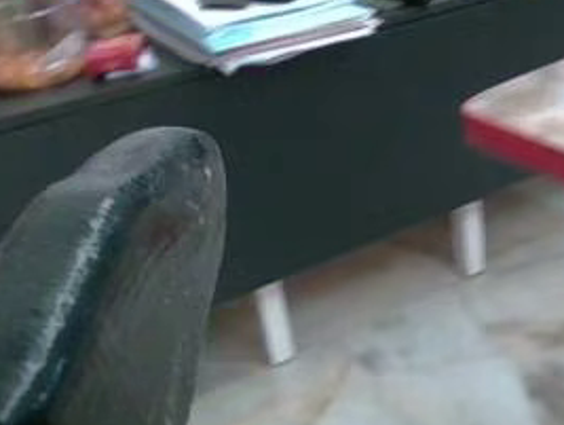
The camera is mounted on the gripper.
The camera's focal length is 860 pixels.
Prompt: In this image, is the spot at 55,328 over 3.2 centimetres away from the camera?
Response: Yes.

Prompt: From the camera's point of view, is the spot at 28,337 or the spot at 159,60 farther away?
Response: The spot at 159,60.

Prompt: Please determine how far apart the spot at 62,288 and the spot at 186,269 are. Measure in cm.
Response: 2.1 centimetres.

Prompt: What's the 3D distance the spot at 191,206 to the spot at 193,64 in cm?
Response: 102.7 centimetres.

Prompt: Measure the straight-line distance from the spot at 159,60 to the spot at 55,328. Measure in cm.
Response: 109.3 centimetres.

